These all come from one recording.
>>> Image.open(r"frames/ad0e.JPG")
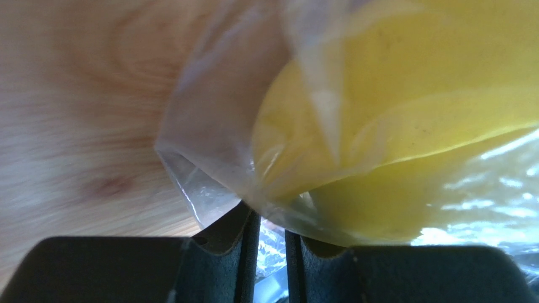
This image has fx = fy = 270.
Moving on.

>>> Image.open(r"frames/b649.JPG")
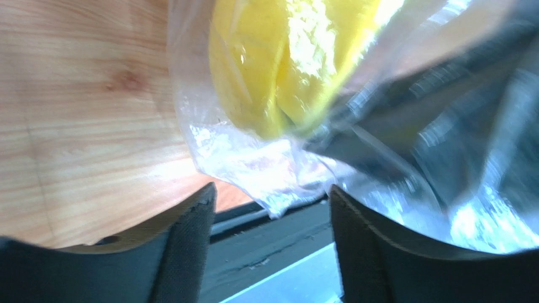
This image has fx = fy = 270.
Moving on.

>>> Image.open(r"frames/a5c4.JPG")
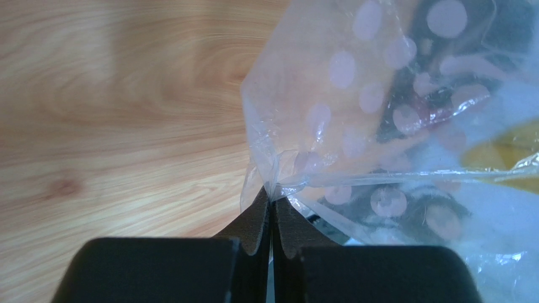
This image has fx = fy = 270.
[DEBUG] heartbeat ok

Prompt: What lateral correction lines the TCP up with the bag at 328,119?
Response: right 2.1 in

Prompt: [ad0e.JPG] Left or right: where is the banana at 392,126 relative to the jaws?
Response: right

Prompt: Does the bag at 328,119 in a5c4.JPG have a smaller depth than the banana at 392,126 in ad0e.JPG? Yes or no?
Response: no

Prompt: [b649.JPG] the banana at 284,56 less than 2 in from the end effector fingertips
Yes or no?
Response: no

